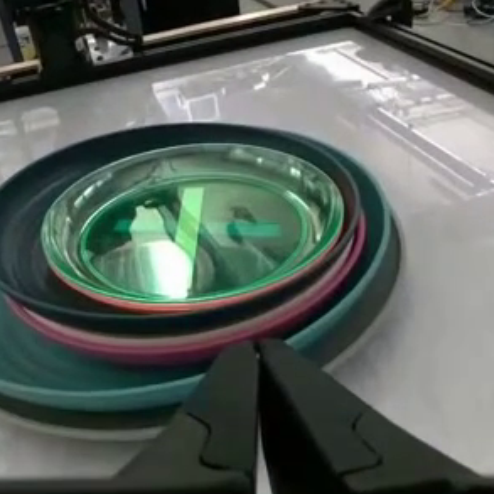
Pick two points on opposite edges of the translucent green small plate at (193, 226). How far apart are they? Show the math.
True size ≈ 15.4 cm
Opposite edges: (44, 247), (343, 205)
Size in the image = √((343 − 44)² + (247 − 205)²) = 302 px
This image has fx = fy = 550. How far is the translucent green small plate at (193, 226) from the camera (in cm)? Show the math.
Distance = focal length × true size / size in the image = 550 × 15.4 / 302 = 28.0 cm
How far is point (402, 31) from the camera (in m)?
0.606
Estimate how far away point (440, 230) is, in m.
0.331
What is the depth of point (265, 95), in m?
0.549
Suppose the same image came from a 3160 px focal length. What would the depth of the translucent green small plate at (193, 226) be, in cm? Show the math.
Distance = focal length × true size / size in the image = 3160 × 15.4 / 302 = 161.1 cm
